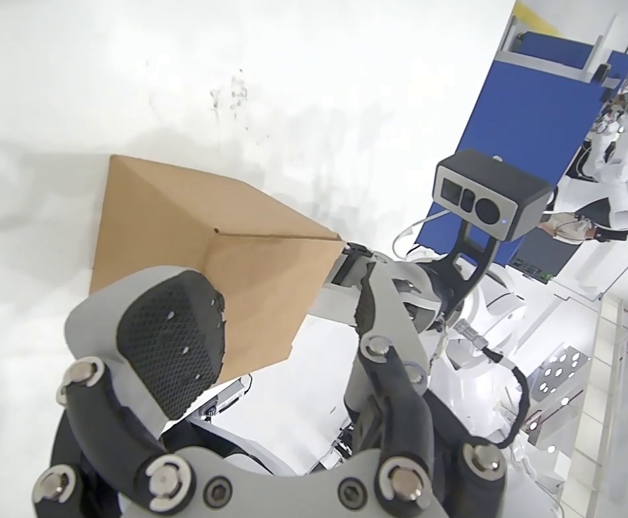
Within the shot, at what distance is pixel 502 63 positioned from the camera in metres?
0.859

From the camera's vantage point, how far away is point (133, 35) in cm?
11.9

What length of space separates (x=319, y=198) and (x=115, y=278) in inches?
7.26

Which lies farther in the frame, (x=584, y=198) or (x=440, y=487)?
(x=584, y=198)

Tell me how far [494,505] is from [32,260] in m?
0.184

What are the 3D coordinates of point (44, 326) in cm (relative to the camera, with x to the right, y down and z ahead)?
(-13.8, 3.4, 14.5)

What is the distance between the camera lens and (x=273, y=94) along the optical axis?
18.9cm

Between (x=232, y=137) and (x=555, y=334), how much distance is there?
772.6cm

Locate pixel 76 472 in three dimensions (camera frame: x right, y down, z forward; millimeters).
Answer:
(-52, 47, 61)

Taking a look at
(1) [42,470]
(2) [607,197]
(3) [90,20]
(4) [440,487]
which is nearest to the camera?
(4) [440,487]

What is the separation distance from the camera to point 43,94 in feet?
0.345

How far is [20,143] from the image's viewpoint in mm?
106

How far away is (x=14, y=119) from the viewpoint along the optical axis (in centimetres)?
10.1

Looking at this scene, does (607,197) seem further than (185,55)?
Yes

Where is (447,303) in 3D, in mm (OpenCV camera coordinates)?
(112, 37, 273)

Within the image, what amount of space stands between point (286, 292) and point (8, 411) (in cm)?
16.8

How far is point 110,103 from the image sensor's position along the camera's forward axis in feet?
0.408

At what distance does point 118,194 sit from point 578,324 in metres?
7.801

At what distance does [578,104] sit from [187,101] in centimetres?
98.5

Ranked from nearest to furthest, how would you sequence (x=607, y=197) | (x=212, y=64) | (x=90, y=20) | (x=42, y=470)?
(x=90, y=20) < (x=212, y=64) < (x=42, y=470) < (x=607, y=197)

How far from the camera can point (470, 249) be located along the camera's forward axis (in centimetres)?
26.5

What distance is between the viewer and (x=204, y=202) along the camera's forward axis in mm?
127

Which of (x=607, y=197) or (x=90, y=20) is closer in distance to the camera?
(x=90, y=20)
